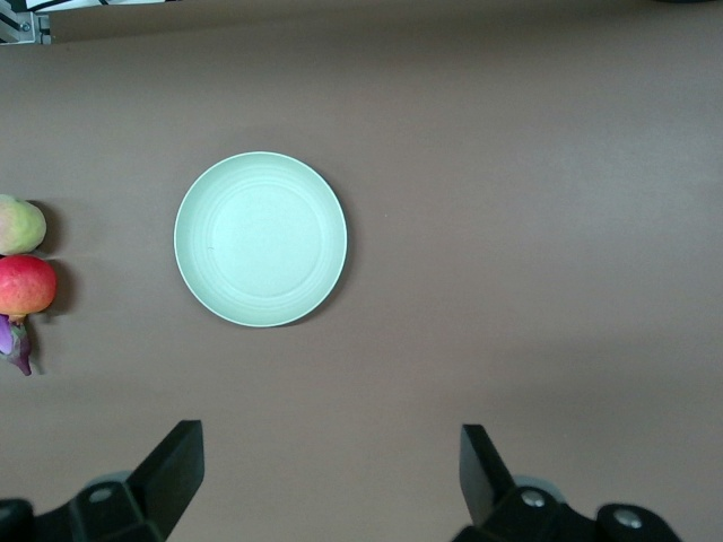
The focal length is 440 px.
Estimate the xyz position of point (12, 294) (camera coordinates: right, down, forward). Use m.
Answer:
(-0.434, 0.026, 0.535)

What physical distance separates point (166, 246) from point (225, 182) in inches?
4.85

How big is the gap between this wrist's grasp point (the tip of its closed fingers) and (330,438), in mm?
462

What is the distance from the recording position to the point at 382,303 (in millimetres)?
584

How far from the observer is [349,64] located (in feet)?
1.889

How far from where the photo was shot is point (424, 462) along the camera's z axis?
0.587m

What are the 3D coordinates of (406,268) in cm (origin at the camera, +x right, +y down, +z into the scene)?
(5.5, -0.6, 58.1)

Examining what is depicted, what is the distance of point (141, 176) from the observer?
0.595 m

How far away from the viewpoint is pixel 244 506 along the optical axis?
603mm

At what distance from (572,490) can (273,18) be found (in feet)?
2.446

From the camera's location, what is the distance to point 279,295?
584mm

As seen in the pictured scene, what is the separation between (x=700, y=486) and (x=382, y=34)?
0.726 meters

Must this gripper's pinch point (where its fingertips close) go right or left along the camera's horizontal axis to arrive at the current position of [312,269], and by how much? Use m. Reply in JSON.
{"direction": "left", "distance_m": 0.058}

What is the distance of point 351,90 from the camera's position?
57.7cm

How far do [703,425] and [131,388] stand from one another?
2.526ft

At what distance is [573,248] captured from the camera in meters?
0.569

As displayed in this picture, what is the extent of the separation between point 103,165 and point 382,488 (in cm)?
58.5

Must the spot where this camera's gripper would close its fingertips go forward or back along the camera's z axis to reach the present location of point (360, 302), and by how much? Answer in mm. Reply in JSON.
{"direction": "forward", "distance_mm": 421}

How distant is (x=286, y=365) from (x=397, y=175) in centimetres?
29.5

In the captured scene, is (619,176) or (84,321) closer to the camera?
(619,176)

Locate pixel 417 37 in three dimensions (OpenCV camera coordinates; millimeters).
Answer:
(70, -309, 570)

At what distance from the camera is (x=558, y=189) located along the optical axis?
22.34 inches

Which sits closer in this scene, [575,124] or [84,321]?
[575,124]

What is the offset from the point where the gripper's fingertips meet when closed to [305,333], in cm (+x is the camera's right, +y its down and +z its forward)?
(-6.8, 2.2, 42.7)
